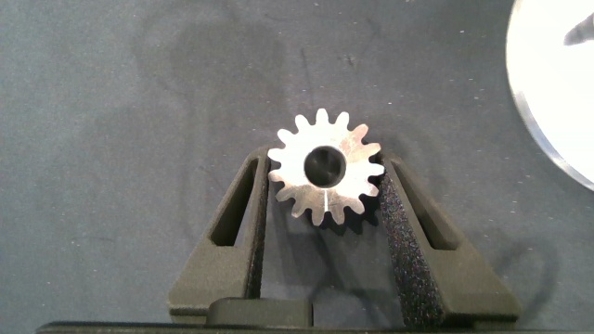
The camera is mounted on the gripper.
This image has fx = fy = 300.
The surface at (147, 205) lies at roughly 14.0 cm from the camera.
The straight-line distance between the silvery planetary gear at (325, 167) and the surface at (280, 195) is 2.1 cm.
The depth of the silvery planetary gear at (325, 167) is 12.0 cm.
The real-world distance between the surface at (324, 277) and the surface at (147, 205) is approximately 8.8 cm.
The real-world distance between the surface at (543, 44) and the surface at (510, 243) is approximately 8.4 cm.
From the lens, the surface at (543, 44) is about 12.1 cm away.
The depth of the surface at (509, 143) is 13.0 cm.
